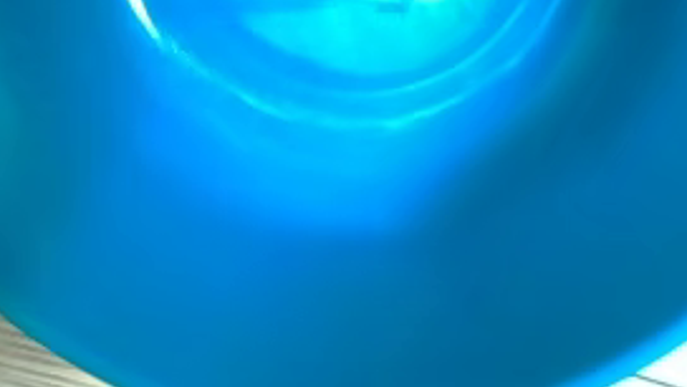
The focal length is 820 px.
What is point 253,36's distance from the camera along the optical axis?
0.322ft

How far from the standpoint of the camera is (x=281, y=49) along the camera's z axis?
0.098 metres

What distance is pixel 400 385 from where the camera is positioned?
72 mm

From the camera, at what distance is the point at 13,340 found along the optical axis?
0.825 feet
